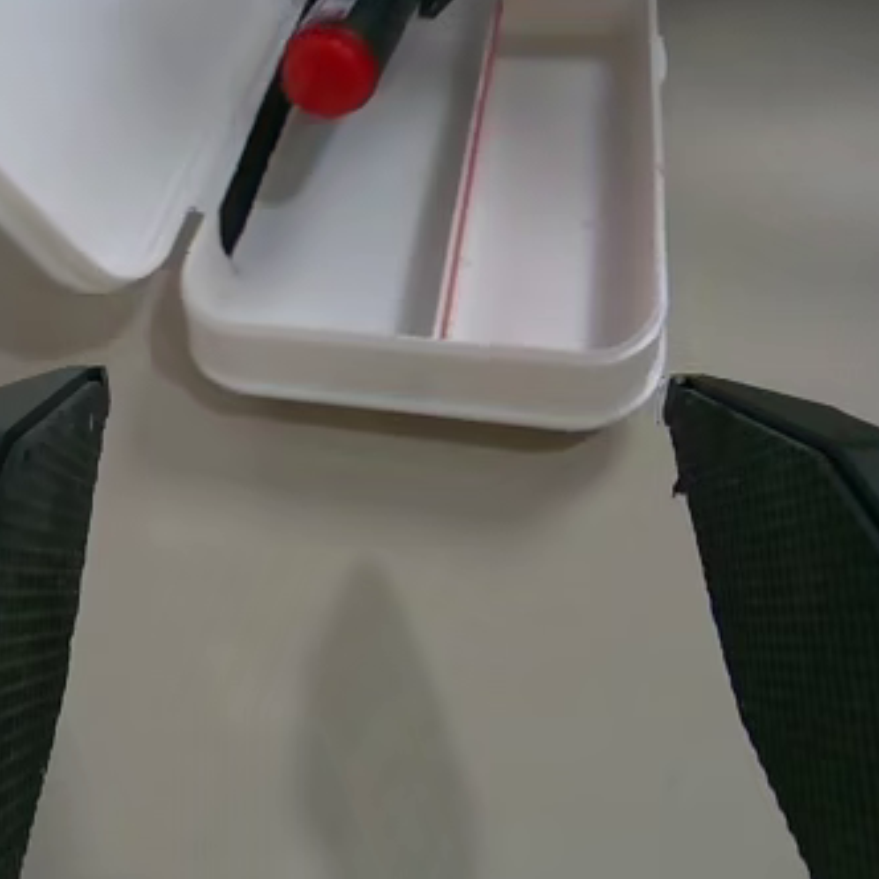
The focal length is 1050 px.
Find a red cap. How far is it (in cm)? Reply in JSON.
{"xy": [329, 72], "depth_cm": 20.4}
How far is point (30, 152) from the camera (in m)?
0.18
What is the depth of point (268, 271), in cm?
21.5
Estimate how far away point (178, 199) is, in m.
0.20
